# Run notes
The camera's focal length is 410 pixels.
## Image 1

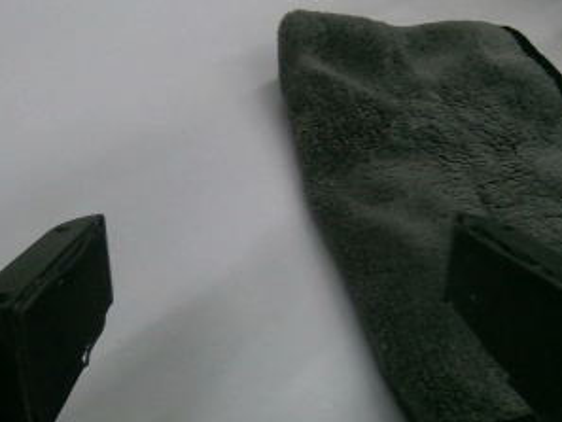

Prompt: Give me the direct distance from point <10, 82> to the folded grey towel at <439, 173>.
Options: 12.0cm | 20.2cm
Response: 20.2cm

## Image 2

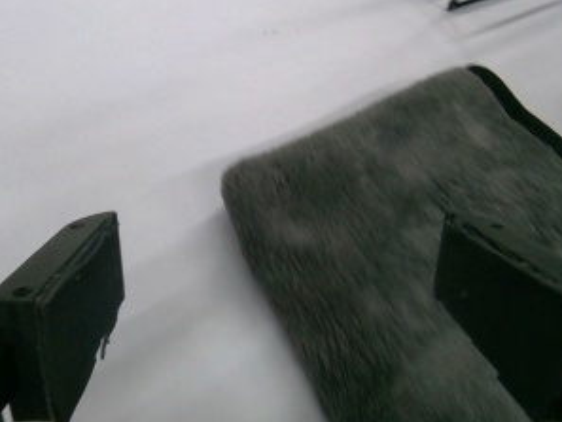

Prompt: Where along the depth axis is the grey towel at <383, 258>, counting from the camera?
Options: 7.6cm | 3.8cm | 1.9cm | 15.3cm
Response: 15.3cm

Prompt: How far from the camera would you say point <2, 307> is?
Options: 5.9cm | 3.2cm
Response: 5.9cm

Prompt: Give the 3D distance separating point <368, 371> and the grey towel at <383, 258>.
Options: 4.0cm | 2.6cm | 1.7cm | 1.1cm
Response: 4.0cm

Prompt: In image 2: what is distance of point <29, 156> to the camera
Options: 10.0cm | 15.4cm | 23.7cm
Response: 15.4cm

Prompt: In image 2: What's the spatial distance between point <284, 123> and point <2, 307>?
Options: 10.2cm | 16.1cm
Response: 16.1cm

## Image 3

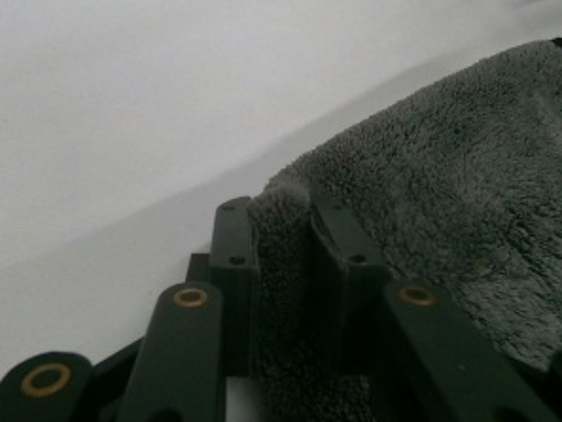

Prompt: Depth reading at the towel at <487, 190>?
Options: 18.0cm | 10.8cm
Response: 10.8cm

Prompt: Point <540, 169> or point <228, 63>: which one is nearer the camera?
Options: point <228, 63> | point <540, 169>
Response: point <540, 169>

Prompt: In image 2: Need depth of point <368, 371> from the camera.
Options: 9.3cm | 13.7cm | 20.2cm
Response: 13.7cm

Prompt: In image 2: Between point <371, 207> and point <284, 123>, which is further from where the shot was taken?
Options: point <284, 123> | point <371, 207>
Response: point <284, 123>

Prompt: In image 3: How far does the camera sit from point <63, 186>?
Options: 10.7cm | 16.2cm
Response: 10.7cm

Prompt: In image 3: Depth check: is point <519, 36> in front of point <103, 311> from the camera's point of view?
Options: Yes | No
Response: No

